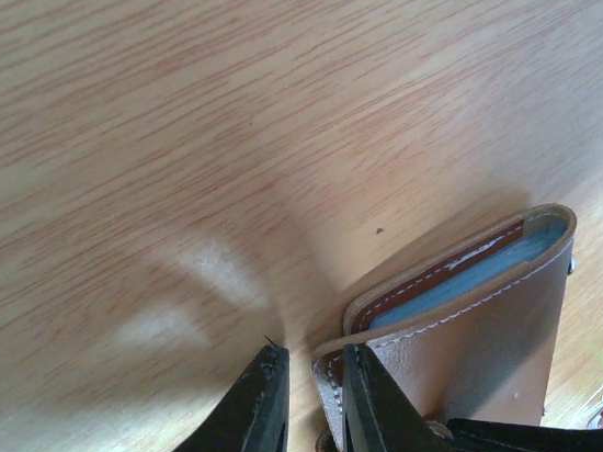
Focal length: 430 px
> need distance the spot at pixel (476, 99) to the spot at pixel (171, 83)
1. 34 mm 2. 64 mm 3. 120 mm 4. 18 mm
2
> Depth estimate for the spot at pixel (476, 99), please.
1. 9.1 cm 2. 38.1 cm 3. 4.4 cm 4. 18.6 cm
1
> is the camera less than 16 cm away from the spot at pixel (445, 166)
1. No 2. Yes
2
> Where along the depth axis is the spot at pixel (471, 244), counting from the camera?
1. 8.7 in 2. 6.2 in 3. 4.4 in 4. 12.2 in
3
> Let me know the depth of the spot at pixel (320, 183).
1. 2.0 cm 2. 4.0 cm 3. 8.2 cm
3
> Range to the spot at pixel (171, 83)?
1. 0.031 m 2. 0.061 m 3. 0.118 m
2
